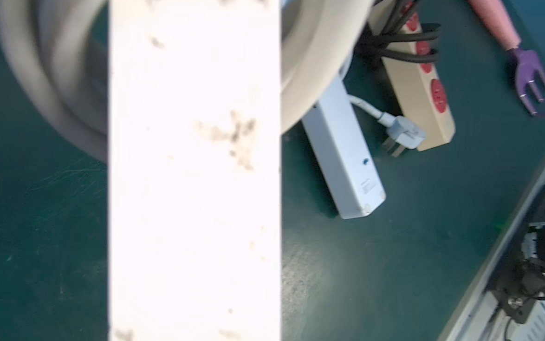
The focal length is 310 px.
distance camera the beige strip
Give it in cm.
=> About 39.2 cm.
Determine the distance from the point at (223, 253) to the point at (398, 113). Give it in cm.
=> My estimate is 40.8 cm.
Which is closer to the camera if you compare the point at (217, 117) and the point at (466, 246)?
=> The point at (217, 117) is in front.
